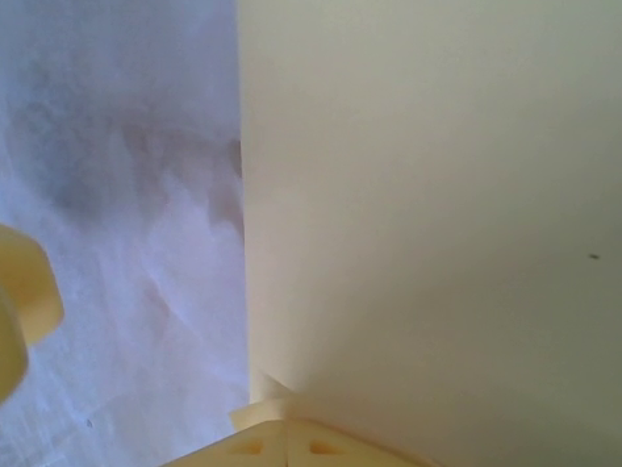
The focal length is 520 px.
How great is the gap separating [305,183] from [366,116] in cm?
1.5

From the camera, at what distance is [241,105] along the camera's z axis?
87 mm

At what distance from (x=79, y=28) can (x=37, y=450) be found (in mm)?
175

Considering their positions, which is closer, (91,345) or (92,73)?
(92,73)

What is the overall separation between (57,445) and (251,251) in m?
0.15

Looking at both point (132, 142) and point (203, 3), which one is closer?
point (203, 3)

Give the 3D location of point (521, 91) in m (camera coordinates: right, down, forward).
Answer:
(0.023, -0.015, 0.057)

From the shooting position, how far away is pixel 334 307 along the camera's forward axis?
0.08m

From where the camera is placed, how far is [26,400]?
0.20 m

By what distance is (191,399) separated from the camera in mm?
115

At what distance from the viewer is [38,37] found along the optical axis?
133 millimetres

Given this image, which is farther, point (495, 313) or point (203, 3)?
point (203, 3)

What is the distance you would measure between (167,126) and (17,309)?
4.6 centimetres

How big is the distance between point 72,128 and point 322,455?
102 millimetres

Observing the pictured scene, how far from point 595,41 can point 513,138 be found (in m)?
0.01

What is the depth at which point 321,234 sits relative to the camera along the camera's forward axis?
0.08m

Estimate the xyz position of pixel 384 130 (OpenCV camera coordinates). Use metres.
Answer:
(0.010, -0.014, 0.069)

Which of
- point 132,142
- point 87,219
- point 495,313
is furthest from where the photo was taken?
point 87,219

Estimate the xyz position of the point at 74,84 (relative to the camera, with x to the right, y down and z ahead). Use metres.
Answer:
(-0.058, -0.036, 0.125)

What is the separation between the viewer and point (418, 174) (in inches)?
2.65

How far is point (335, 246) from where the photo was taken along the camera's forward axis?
0.08m

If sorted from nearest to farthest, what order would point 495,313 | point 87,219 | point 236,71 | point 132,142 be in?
point 495,313 → point 236,71 → point 132,142 → point 87,219

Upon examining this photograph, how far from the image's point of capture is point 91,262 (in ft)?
0.45
